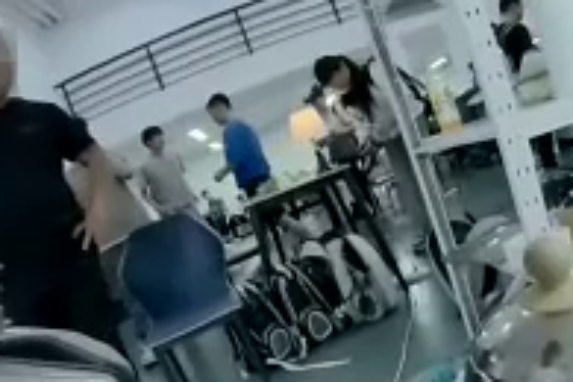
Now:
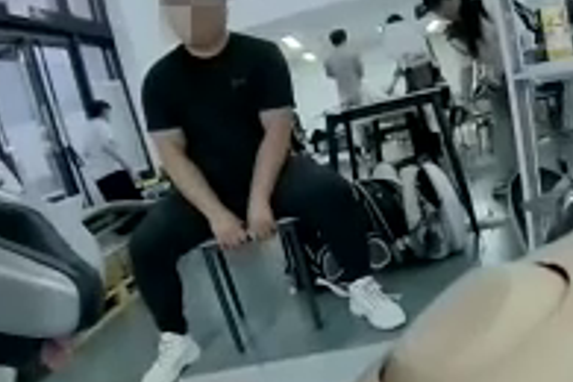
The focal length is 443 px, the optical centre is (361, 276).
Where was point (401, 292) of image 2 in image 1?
[348, 356]
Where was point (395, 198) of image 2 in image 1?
[325, 271]
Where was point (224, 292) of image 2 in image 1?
out of view
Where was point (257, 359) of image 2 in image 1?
out of view
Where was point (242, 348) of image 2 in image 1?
out of view
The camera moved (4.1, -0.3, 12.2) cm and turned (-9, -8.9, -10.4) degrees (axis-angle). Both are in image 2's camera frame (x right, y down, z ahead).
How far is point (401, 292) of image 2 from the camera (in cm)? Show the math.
Match in image 1: (348, 356)
Lens distortion: small
With the camera's turn undone = (348, 356) rotated by (9, 8.9, 10.4) degrees = (409, 289)
Shift in x = 409 - 401 = 8 px, too small to triangulate
Depth ≈ 177.6 cm
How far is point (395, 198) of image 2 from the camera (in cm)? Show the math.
Match in image 1: (325, 271)
Lens distortion: small
With the camera's turn undone = (325, 271) rotated by (9, 8.9, 10.4) degrees = (402, 201)
Shift in x = 402 - 395 = 7 px, too small to triangulate
Depth ≈ 197.5 cm
